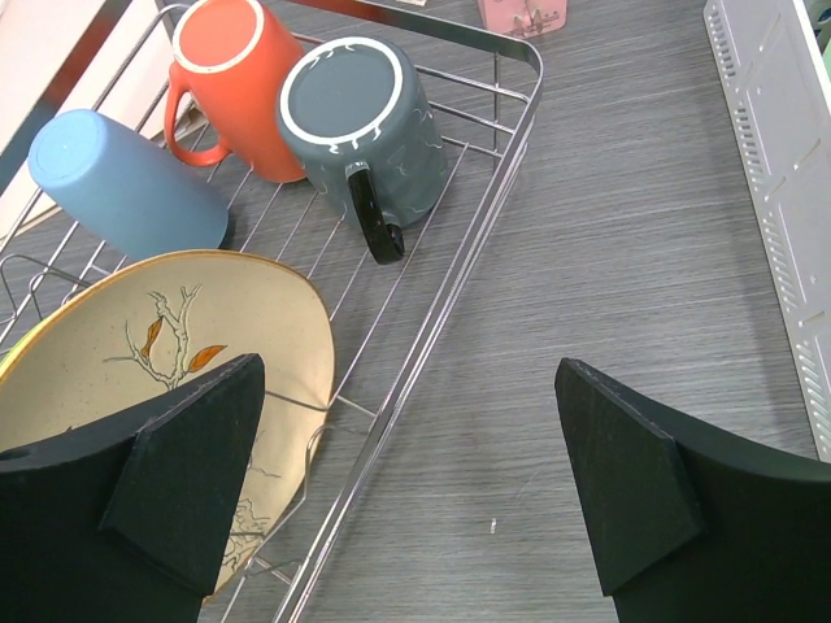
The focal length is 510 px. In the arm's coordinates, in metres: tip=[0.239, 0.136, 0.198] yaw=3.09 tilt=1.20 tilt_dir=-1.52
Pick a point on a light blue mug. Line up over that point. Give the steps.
Light blue mug: pixel (113, 181)
Spot straight below the gripper: (485, 426)
Offset right in the image ≈ -0.189 m
Offset up in the image ≈ 0.126 m
Image right, in the arm's axes = (cos(yaw), sin(yaw)) = (cos(3.09), sin(3.09)) = (-0.999, 0.052)
Image up, in the arm's axes = (-sin(yaw), cos(yaw)) = (-0.052, -0.999)
Move = offset right × image right + offset up × image up = -0.189 × (-0.999, 0.052) + 0.126 × (-0.052, -0.999) = (0.182, -0.136) m
New position = tip + move = (0.239, 0.136) + (0.182, -0.136) = (0.421, 0.000) m
Distance to move = √(0.182² + (-0.136)²) = 0.227 m
Lined up already (within 0.02 m)? 0.227 ≥ 0.02, so no
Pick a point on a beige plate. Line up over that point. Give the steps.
Beige plate: pixel (174, 314)
Spot straight below the gripper: (485, 426)
Offset right in the image ≈ -0.108 m
Offset up in the image ≈ 0.033 m
Image right, in the arm's axes = (cos(yaw), sin(yaw)) = (cos(3.09), sin(3.09)) = (-0.999, 0.052)
Image up, in the arm's axes = (-sin(yaw), cos(yaw)) = (-0.052, -0.999)
Move = offset right × image right + offset up × image up = -0.108 × (-0.999, 0.052) + 0.033 × (-0.052, -0.999) = (0.106, -0.039) m
New position = tip + move = (0.239, 0.136) + (0.106, -0.039) = (0.345, 0.097) m
Distance to move = √(0.106² + (-0.039)²) = 0.113 m
Lined up already (within 0.02 m)? 0.113 ≥ 0.02, so no
